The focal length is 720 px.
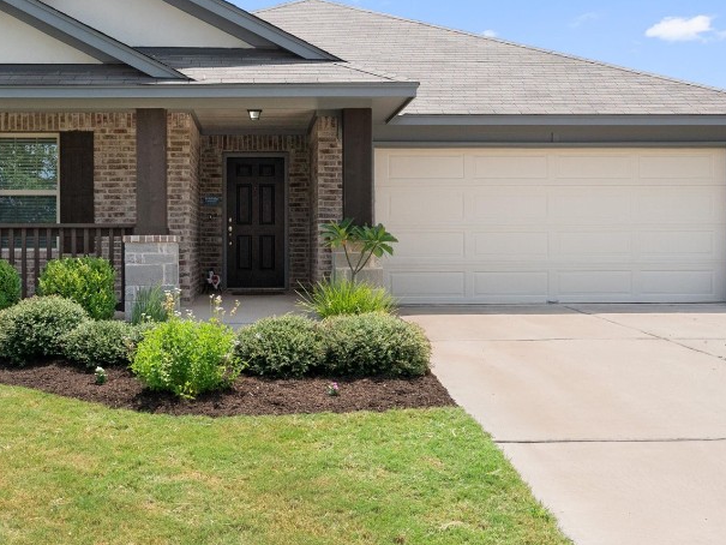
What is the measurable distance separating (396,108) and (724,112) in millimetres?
5172

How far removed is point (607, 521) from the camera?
12.2 feet

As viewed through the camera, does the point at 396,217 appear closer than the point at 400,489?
No

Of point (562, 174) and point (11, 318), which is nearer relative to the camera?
point (11, 318)

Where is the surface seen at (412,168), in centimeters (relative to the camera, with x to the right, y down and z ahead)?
(73, -162, 1117)

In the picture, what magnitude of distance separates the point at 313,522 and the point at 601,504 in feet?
4.96

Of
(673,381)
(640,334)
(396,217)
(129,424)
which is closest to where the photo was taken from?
(129,424)

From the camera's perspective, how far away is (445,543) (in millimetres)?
3366

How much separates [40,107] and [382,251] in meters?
4.60

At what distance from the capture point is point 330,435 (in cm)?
478

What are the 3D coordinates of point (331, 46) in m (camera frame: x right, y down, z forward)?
(-0.57, -3.96, 12.39)

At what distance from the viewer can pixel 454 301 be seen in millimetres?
11446

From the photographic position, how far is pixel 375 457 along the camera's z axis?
437 centimetres

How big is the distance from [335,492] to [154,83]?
596 centimetres

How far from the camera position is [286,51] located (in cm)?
977

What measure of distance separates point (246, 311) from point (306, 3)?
7978mm

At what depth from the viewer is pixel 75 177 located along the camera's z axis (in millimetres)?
10260

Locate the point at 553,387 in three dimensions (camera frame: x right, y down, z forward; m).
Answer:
(1.55, 0.93, 6.15)

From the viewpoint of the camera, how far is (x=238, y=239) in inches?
489

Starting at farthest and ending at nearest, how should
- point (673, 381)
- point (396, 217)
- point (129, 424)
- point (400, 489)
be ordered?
point (396, 217) → point (673, 381) → point (129, 424) → point (400, 489)

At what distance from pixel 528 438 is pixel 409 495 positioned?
129 centimetres

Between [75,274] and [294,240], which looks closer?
[75,274]

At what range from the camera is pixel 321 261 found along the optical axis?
1029 cm
